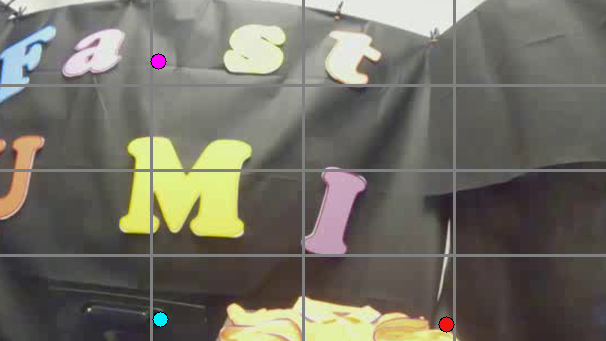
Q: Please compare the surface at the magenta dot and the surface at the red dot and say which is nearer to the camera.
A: the surface at the red dot
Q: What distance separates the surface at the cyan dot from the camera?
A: 60.3 centimeters
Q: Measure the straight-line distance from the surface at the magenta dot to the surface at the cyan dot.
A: 88.6 centimeters
